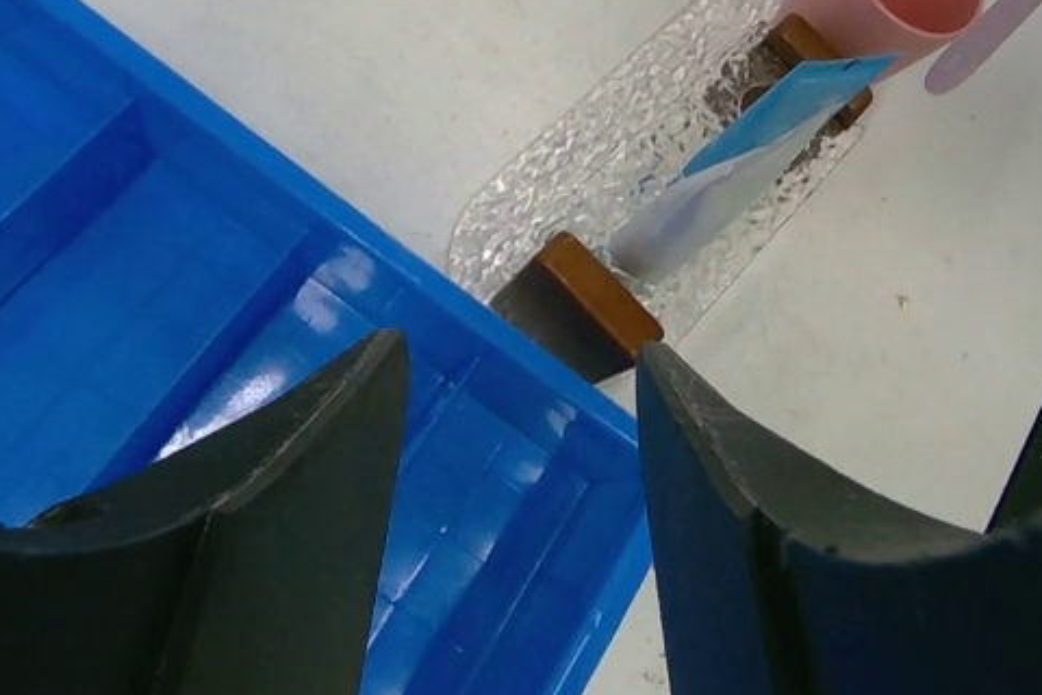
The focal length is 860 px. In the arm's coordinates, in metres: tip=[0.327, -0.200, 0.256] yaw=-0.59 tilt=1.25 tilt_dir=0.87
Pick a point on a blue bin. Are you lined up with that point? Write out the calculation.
Blue bin: pixel (100, 272)
Spot straight below the gripper: (368, 479)
Error right in the picture ~ -0.118 m
Error up in the picture ~ 0.079 m
Picture right, in the arm's axes = (cos(yaw), sin(yaw)) = (cos(-0.59), sin(-0.59)) = (0.831, -0.556)
Picture up, in the arm's axes = (-sin(yaw), cos(yaw)) = (0.556, 0.831)
Move = error right * picture right + error up * picture up = -0.118 * (0.831, -0.556) + 0.079 * (0.556, 0.831) = (-0.054, 0.131) m
Target = tip + move = (0.327, -0.200) + (-0.054, 0.131) = (0.273, -0.069) m
Distance to move = sqrt((-0.054)**2 + 0.131**2) = 0.142 m
Lined up (within 0.02 m)? 0.142 >= 0.02, so no
